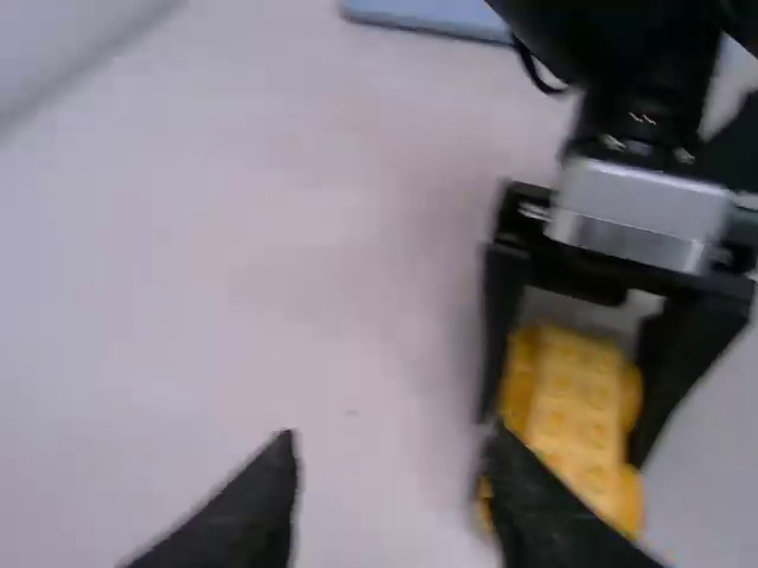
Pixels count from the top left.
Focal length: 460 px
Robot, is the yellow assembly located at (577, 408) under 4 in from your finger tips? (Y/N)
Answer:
N
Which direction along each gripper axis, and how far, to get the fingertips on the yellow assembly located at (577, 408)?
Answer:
3.0 in right; 2.2 in down; 3.1 in forward
